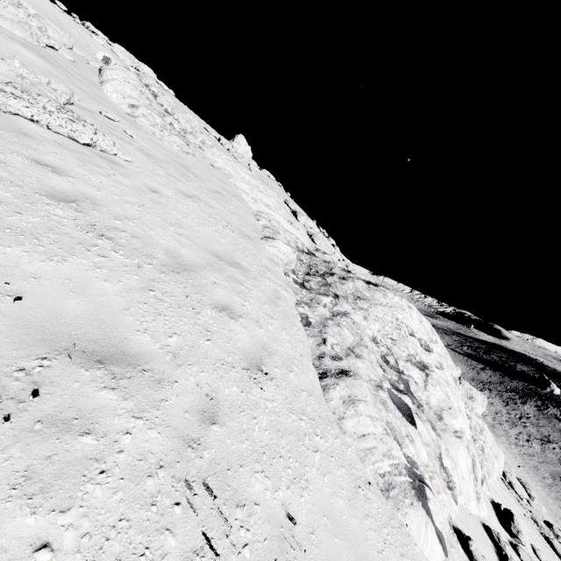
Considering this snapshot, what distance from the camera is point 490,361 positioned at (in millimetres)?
63500

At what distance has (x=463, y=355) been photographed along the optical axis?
63438 millimetres

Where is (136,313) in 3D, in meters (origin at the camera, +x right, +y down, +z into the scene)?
(-1.94, 0.44, 3.78)

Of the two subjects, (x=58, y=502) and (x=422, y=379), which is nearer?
(x=58, y=502)

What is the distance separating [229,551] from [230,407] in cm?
140

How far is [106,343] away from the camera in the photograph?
3176 millimetres

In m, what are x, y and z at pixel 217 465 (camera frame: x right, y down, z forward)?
(-0.67, 1.98, 3.01)

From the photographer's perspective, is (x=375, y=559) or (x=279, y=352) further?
(x=279, y=352)

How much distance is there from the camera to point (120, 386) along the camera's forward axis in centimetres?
290

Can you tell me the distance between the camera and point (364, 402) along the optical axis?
18.3 ft

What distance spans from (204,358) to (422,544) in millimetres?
4387

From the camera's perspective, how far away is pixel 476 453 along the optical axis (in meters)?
9.88

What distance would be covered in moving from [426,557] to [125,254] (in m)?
6.61

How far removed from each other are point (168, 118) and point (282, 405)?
15744mm

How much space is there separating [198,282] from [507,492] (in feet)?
55.1

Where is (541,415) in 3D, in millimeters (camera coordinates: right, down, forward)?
(41371, 21346, 44500)

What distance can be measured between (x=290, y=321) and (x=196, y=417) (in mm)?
3828

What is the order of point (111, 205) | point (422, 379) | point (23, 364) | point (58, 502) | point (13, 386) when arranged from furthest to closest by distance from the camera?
point (422, 379) > point (111, 205) > point (23, 364) > point (13, 386) > point (58, 502)

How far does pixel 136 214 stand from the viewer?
5.91m

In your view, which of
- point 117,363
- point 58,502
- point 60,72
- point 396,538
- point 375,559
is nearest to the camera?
point 58,502

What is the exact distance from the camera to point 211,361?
4012 millimetres

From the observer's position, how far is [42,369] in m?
2.58

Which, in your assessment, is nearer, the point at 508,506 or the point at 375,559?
the point at 375,559
